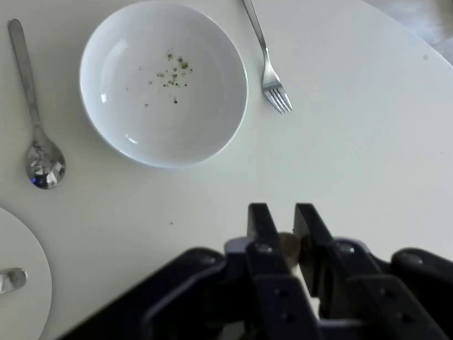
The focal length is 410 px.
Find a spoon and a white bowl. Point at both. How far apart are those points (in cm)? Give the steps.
Spoon: at (45, 156), depth: about 42.2 cm
White bowl: at (165, 101), depth: about 47.2 cm
Difference across the image: about 13.8 cm
Depth difference = 47.2 - 42.2 = 5.0 cm
Distance = sqrt(difference across the image^2 + depth difference^2) = sqrt(13.8^2 + 5.0^2) = 14.7 cm
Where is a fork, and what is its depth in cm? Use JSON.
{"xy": [273, 90], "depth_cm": 51.5}
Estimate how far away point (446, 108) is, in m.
0.596
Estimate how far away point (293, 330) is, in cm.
8.4
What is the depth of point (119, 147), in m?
0.415
